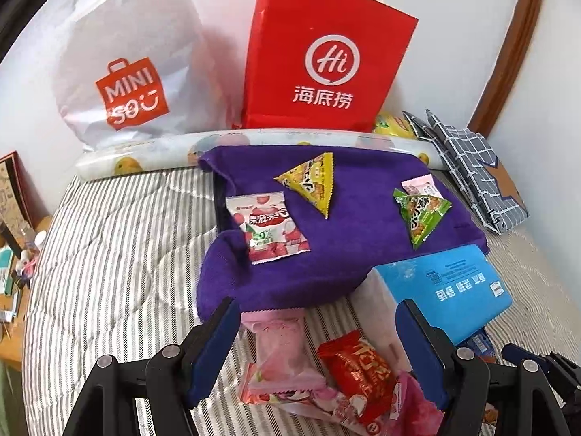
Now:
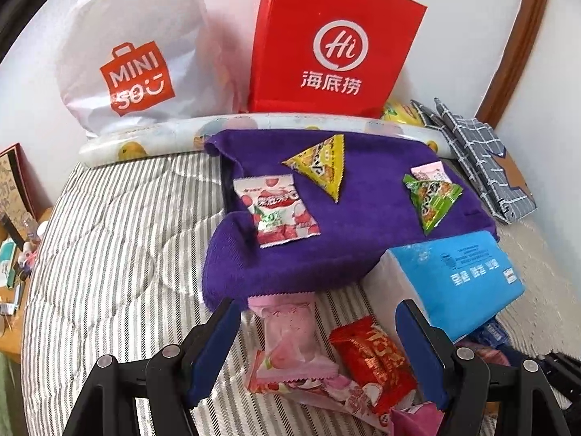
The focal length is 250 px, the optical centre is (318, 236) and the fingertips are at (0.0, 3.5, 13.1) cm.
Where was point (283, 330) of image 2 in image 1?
[273, 344]
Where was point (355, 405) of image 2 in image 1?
[342, 415]
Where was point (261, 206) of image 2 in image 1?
[252, 224]
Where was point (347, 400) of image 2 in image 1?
[335, 411]
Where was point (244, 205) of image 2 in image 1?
[236, 223]
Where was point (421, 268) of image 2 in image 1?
[407, 285]
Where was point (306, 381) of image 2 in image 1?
[295, 393]
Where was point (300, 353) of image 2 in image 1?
[290, 367]
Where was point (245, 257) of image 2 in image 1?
[237, 275]
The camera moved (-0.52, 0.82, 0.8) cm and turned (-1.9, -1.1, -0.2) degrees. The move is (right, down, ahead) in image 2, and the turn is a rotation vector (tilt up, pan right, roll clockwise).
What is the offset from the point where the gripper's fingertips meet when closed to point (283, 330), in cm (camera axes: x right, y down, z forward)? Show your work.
Match in image 1: (273, 344)
Lens distortion: small
Corrected for the turn = (273, 344) rotated by (1.9, 1.1, 0.2) degrees = (278, 334)
Shift in x = 278 - 283 = -5 px, too small to triangulate
Estimated depth: about 15.2 cm
Right of the camera: about -2.3 cm
Down from the camera: about 6.0 cm
Offset = (right, down, depth) - fingertips = (-2.3, 6.0, 15.2) - (0.0, 3.5, 13.1) = (-2.3, 2.5, 2.1) cm
Is that point where the fingertips would close? no
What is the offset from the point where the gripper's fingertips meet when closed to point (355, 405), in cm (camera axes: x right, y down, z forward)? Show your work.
Match in image 1: (342, 415)
Lens distortion: too large to triangulate
Estimated depth: about 13.9 cm
Right of the camera: about 2.5 cm
Down from the camera: about 11.3 cm
Offset = (right, down, depth) - fingertips = (2.5, 11.3, 13.9) - (0.0, 3.5, 13.1) = (2.5, 7.8, 0.8) cm
Is that point where the fingertips would close? no
